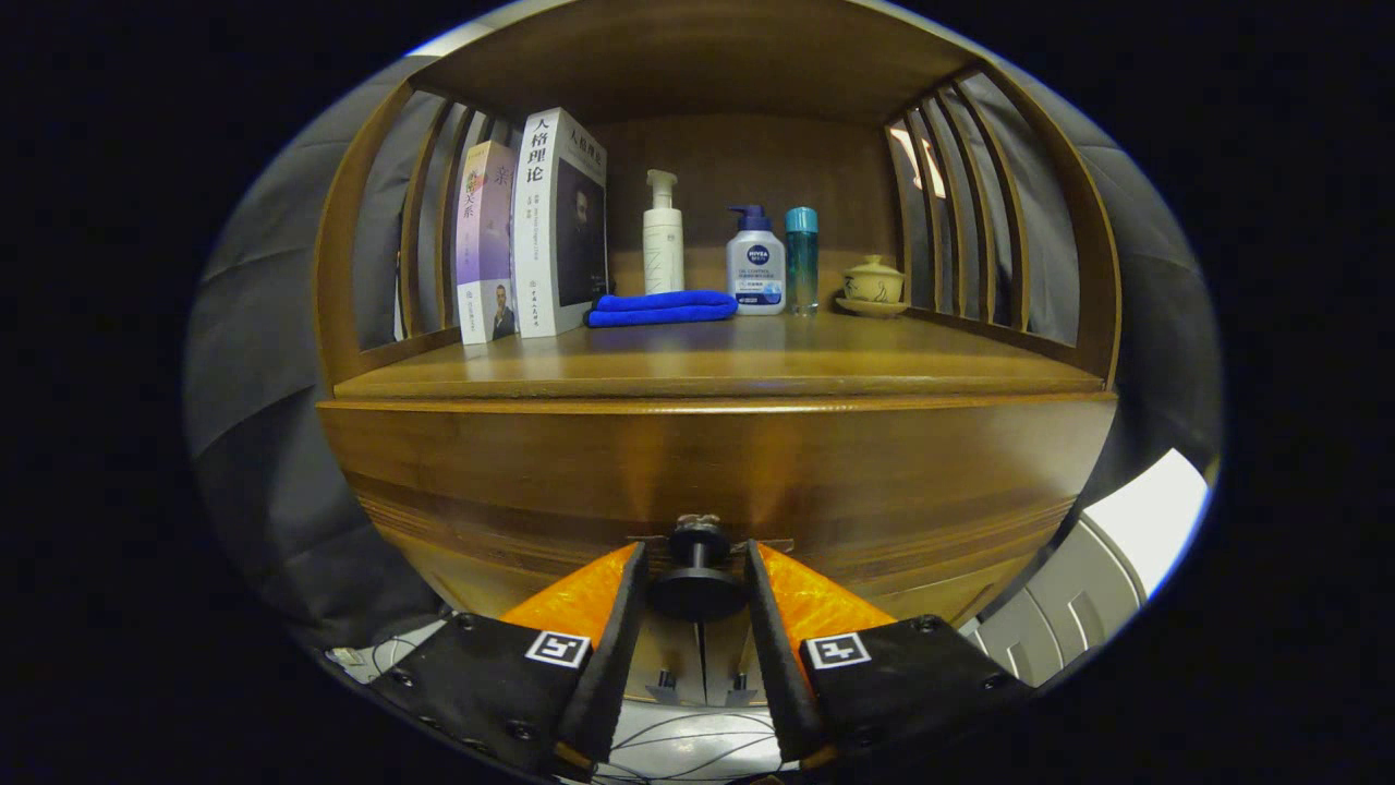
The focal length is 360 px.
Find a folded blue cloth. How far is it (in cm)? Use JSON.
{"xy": [662, 302], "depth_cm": 29.9}
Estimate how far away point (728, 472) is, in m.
0.13
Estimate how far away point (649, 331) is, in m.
0.26
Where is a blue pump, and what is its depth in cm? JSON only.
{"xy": [755, 267], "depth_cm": 32.9}
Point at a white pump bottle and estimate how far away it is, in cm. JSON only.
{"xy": [664, 234], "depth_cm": 32.3}
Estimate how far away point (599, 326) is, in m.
0.29
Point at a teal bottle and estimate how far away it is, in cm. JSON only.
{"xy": [802, 256], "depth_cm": 33.8}
